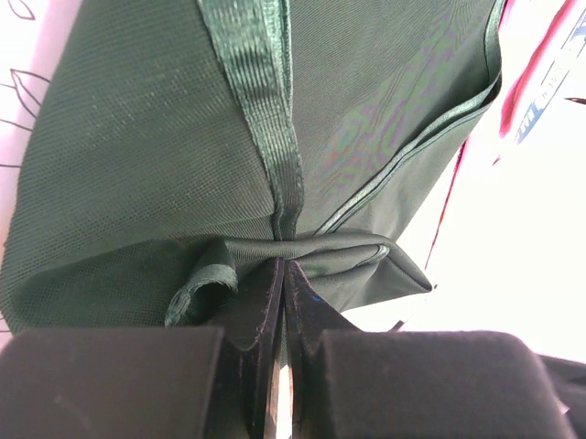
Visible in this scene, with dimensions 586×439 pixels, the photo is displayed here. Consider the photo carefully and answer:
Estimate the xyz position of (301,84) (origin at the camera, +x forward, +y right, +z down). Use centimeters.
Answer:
(11.2, 0.5, -4.3)

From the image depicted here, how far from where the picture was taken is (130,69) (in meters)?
0.070

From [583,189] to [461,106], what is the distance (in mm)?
529

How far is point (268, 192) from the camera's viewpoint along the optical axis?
12.0cm

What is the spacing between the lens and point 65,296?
3.35 inches

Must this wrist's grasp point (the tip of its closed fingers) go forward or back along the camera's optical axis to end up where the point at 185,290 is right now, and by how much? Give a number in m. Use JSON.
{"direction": "back", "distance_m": 0.051}

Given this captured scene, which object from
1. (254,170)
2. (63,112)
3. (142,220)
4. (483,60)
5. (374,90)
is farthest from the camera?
(483,60)

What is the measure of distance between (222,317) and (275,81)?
0.063 m

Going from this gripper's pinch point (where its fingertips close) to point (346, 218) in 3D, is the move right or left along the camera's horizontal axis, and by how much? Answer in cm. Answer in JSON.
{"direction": "right", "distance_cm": 3.3}

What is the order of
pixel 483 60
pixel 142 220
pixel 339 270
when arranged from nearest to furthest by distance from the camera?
pixel 142 220 → pixel 339 270 → pixel 483 60

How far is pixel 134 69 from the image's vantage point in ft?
0.229

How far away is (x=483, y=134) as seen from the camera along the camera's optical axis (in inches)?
13.74

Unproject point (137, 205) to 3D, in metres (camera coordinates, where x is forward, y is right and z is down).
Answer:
(0.084, -0.035, -0.004)

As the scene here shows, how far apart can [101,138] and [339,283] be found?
0.152 meters

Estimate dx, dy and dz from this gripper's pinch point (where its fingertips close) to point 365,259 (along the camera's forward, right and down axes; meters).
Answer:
(0.060, 0.048, 0.003)

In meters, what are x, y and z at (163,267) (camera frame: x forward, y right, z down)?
(0.104, -0.036, 0.013)

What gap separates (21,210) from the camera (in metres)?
0.068

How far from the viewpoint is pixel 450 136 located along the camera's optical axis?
0.783ft

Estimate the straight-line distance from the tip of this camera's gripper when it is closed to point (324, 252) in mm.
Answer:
33

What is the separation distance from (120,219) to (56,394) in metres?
0.058

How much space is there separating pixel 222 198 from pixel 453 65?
17.1 centimetres

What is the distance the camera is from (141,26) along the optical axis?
67mm

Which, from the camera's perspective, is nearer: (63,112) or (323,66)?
(63,112)

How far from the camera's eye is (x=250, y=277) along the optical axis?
0.381 ft

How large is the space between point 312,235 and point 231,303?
0.278ft

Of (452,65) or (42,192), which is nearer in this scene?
(42,192)

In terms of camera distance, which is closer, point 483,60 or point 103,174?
point 103,174
